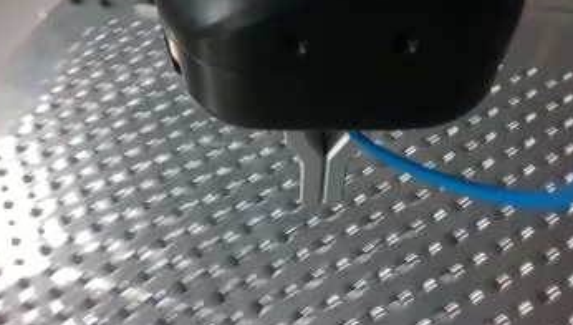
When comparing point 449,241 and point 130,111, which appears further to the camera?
point 130,111

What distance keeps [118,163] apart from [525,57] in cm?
25.9

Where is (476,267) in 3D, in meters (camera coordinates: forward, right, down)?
(0.233, 0.087, 0.049)

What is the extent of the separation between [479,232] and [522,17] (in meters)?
0.18

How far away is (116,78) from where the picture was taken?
1.148ft

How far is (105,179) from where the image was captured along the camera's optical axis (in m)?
0.29

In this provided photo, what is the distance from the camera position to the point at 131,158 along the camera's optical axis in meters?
0.30

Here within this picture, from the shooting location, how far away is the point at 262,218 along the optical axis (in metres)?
0.26

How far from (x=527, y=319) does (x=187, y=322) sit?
14.9cm

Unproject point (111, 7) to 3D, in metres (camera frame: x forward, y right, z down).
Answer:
(0.408, -0.140, -0.124)

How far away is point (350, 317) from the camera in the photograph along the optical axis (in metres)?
0.22

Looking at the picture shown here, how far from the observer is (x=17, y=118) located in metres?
0.34

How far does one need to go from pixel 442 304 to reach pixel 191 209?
13.5cm

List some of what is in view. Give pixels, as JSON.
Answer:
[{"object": "blue cable", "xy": [464, 186]}]

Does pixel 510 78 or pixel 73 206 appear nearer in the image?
pixel 73 206

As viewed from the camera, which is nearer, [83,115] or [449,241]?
[449,241]

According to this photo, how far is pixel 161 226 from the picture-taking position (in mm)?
267

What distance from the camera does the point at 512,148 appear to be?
274 mm
